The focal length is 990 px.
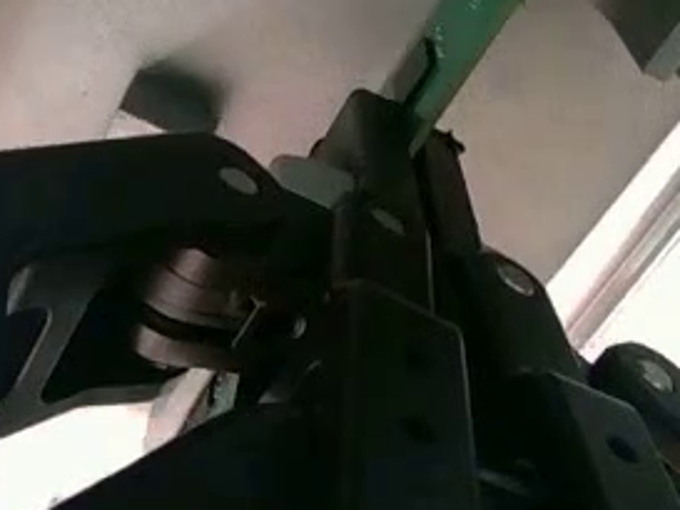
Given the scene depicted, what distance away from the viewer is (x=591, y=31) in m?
0.167

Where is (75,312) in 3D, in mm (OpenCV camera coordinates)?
(-27, 6, 102)

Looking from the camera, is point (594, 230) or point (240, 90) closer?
point (240, 90)

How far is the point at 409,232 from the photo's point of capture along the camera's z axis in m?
0.124

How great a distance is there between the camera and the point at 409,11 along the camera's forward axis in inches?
6.51

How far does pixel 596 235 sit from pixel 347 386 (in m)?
0.124

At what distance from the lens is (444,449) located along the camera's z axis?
0.085 meters

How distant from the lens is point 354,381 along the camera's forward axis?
87 millimetres

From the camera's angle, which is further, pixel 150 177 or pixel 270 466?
pixel 150 177

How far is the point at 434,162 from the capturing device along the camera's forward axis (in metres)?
0.151

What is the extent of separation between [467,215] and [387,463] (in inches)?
2.77

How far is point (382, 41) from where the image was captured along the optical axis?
0.168 meters

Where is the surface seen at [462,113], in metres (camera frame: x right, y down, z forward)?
(0.022, -0.025, 0.176)

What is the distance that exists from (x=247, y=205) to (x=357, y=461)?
0.150ft

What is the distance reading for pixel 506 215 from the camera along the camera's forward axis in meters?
0.189

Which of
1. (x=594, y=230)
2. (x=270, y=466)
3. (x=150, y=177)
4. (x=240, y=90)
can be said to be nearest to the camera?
(x=270, y=466)

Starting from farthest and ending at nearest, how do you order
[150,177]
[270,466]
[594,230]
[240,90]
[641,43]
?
[594,230] > [240,90] > [641,43] > [150,177] > [270,466]

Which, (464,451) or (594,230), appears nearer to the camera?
(464,451)

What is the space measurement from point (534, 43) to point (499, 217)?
0.036 m

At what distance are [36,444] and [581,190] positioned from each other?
0.139 m

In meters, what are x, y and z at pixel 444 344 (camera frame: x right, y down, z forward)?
(0.010, 0.009, 0.100)

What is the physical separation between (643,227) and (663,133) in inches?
0.97

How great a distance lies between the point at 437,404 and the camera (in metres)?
0.090
